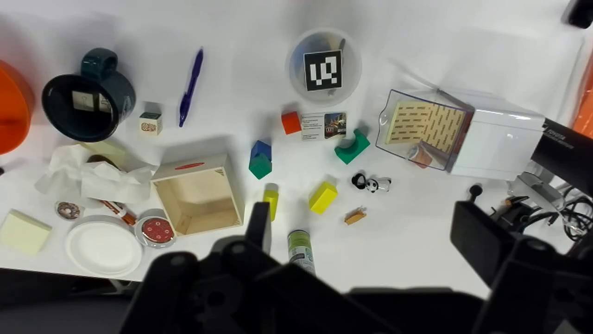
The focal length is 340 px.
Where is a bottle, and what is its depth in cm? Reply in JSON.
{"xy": [300, 249], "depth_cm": 67.5}
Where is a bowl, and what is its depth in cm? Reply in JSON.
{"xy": [13, 109], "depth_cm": 57.5}
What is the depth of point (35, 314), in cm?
112.0
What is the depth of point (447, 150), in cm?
59.3
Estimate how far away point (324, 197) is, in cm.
67.4
